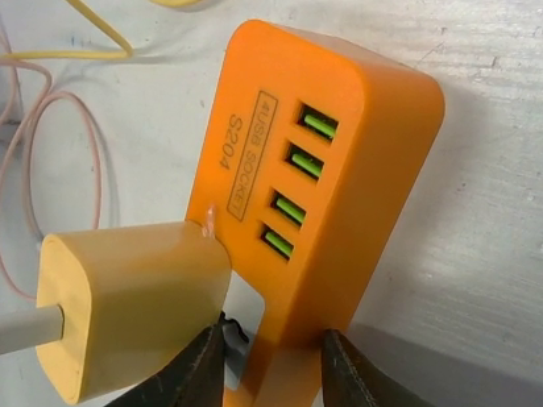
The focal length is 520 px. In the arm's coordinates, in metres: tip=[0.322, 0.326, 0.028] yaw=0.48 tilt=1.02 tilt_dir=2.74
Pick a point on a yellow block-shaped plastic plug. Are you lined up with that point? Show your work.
Yellow block-shaped plastic plug: pixel (131, 303)
Going straight down, the gripper lands at: (274, 341)
Error right in the image ≈ -0.009 m
Error up in the image ≈ 0.015 m
Image right, in the arm's axes = (cos(yaw), sin(yaw)) = (cos(0.48), sin(0.48)) = (0.887, 0.462)
Image up, in the arm's axes = (-sin(yaw), cos(yaw)) = (-0.462, 0.887)
Move = error right * image right + error up * image up = -0.009 * (0.887, 0.462) + 0.015 * (-0.462, 0.887) = (-0.015, 0.009) m
Goal = tip + move = (0.322, 0.326) + (-0.015, 0.009) = (0.307, 0.335) m
Length of the move = sqrt((-0.015)^2 + 0.009^2) = 0.017 m
Lined up (within 0.02 m)? 0.017 < 0.02, so yes
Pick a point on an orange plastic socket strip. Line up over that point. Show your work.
Orange plastic socket strip: pixel (335, 192)
Going straight down, the gripper lands at: (274, 341)
Error right in the image ≈ 0.029 m
Error up in the image ≈ 0.041 m
Image right, in the arm's axes = (cos(yaw), sin(yaw)) = (cos(0.48), sin(0.48)) = (0.887, 0.462)
Image up, in the arm's axes = (-sin(yaw), cos(yaw)) = (-0.462, 0.887)
Move = error right * image right + error up * image up = 0.029 * (0.887, 0.462) + 0.041 * (-0.462, 0.887) = (0.007, 0.050) m
Goal = tip + move = (0.322, 0.326) + (0.007, 0.050) = (0.329, 0.376) m
Length of the move = sqrt(0.007^2 + 0.050^2) = 0.050 m
Lined up before the move (within 0.02 m)? 0.050 >= 0.02, so no
